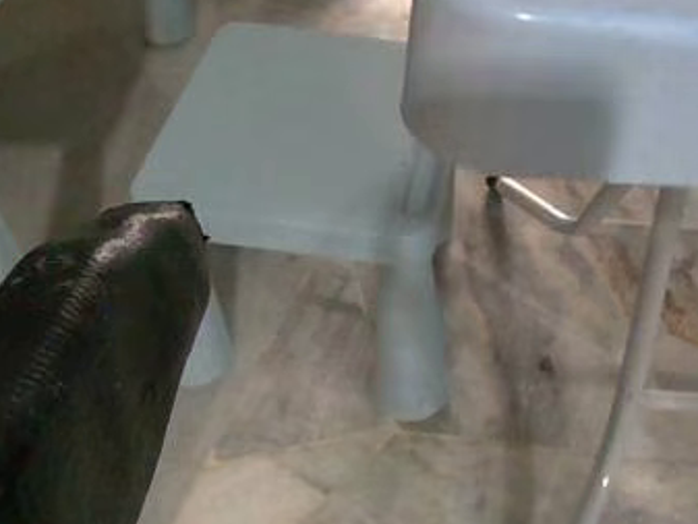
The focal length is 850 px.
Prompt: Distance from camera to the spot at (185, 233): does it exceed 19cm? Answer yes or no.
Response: No

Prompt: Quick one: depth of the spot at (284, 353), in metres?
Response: 0.995m

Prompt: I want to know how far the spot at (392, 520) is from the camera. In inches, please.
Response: 34.4in

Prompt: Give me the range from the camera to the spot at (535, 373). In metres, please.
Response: 0.967m

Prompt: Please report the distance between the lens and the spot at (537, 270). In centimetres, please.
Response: 105.8cm

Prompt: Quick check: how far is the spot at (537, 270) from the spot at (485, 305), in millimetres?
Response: 89mm

